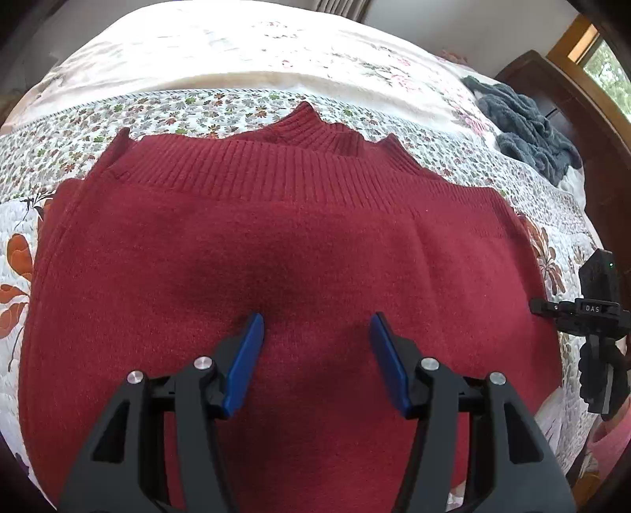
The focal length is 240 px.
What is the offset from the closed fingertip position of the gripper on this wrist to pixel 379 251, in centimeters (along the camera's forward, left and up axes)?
(1.1, -3.7, 4.0)

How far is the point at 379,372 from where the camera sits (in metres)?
0.11

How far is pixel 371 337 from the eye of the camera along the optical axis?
0.361ft

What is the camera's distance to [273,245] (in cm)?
12.7

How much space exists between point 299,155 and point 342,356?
0.15 m

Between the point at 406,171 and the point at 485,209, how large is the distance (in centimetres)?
10.4

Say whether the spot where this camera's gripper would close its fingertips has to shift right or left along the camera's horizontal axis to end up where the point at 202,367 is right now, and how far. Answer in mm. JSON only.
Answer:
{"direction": "left", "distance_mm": 39}

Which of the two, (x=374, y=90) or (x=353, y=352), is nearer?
(x=353, y=352)

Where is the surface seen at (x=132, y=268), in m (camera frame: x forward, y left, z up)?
(0.102, 0.099, -0.005)

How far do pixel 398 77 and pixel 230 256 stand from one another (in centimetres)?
56.2

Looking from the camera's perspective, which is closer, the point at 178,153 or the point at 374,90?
the point at 178,153

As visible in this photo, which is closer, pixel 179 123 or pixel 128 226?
pixel 128 226

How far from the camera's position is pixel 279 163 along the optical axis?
0.17 metres

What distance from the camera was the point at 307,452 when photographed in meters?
0.09

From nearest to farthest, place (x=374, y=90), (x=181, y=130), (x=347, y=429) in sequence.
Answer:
1. (x=347, y=429)
2. (x=181, y=130)
3. (x=374, y=90)

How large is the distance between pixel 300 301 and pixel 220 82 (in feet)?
0.93

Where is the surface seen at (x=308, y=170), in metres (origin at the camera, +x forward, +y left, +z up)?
(0.168, 0.007, 0.064)

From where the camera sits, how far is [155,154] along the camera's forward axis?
14.1 centimetres

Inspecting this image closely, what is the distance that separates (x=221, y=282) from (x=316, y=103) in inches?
9.60

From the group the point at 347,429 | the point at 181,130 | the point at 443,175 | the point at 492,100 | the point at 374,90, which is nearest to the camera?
the point at 347,429

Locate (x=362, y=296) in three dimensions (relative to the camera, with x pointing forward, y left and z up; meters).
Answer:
(0.126, -0.024, -0.019)

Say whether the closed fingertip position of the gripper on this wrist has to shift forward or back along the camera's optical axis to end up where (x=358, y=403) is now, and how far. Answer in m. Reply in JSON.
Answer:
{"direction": "back", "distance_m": 0.030}

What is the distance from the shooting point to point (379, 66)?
0.42m

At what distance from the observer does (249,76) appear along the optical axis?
0.24 metres

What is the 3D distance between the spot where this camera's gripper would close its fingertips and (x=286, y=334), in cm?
2.4

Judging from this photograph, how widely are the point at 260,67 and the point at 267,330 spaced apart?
36.0 cm

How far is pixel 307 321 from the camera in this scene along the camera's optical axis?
0.12 meters
